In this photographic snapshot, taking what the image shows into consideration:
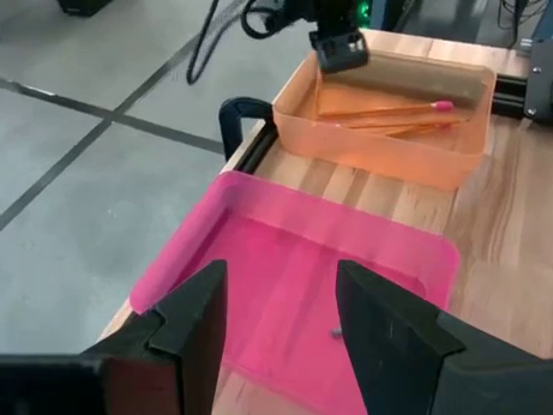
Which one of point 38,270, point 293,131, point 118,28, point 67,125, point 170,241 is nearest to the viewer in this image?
point 170,241

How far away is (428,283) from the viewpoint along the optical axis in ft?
1.34

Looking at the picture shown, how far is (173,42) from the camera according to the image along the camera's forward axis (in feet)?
8.99

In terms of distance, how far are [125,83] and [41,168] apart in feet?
2.64

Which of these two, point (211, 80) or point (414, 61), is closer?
point (414, 61)

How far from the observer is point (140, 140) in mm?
2058

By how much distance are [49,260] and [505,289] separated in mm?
1678

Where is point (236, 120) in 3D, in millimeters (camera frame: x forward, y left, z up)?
(580, 60, 130)

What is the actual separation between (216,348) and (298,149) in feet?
1.55

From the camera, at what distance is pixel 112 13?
3110 mm

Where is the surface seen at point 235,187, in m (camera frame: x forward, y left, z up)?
(0.461, 0.049, 0.023)

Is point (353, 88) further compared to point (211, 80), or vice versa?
point (211, 80)

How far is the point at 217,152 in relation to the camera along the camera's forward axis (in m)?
1.95

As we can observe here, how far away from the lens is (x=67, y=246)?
162.5cm

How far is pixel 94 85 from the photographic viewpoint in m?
2.45

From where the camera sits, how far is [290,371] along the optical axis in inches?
14.23

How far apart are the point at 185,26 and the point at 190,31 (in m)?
0.09

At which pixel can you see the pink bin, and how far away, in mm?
(263,269), 432 mm
